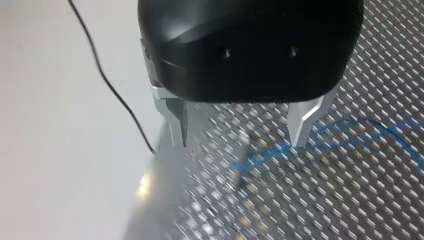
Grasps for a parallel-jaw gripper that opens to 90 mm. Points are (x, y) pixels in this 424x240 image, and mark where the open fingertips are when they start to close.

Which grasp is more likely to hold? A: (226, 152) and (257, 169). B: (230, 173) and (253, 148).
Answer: A

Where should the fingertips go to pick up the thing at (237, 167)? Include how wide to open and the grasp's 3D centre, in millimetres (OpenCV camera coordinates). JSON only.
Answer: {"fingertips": [[227, 146], [254, 178]], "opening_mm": 55, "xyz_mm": [32, 41, 385]}

